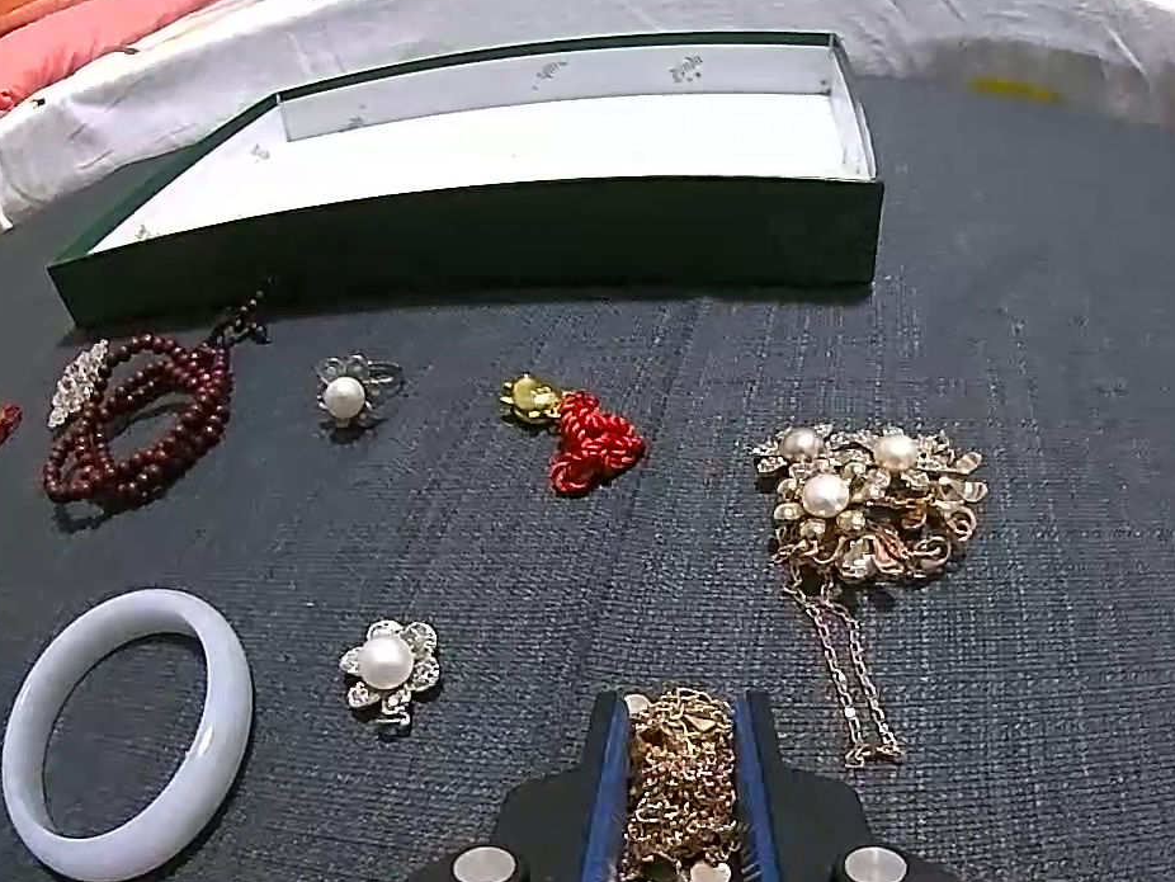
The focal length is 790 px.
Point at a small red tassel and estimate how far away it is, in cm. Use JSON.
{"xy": [594, 443], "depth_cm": 17.5}
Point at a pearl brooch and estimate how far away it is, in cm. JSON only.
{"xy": [397, 666], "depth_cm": 13.8}
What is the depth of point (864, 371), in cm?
20.1
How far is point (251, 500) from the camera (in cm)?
18.1
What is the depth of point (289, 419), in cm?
20.3
